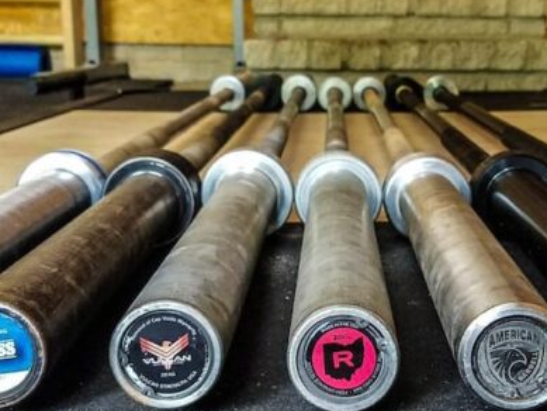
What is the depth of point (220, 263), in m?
0.675
